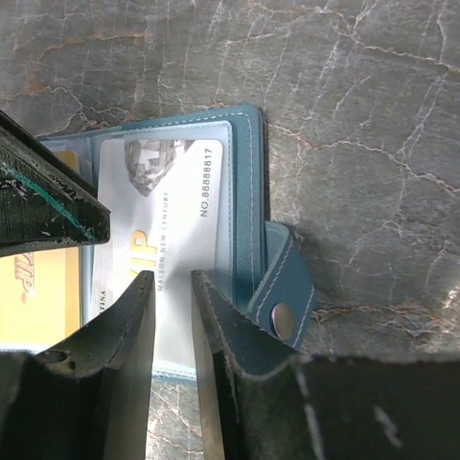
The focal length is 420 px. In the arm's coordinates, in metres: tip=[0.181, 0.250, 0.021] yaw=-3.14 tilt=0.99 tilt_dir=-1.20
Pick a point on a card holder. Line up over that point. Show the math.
Card holder: pixel (251, 249)
Spot straight below the gripper: (183, 277)
Offset right in the image ≈ 0.026 m
Offset up in the image ≈ 0.011 m
Image right, in the arm's axes = (cos(yaw), sin(yaw)) = (cos(-3.14), sin(-3.14)) = (-1.000, -0.002)
Image up, in the arm's axes = (-sin(yaw), cos(yaw)) = (0.002, -1.000)
Move = offset right * image right + offset up * image up = 0.026 * (-1.000, -0.002) + 0.011 * (0.002, -1.000) = (-0.026, -0.011) m
New position = tip + move = (0.181, 0.250) + (-0.026, -0.011) = (0.155, 0.239) m
Length of the move = sqrt((-0.026)^2 + (-0.011)^2) = 0.028 m
Lined up before the move (within 0.02 m)? 0.028 >= 0.02, so no
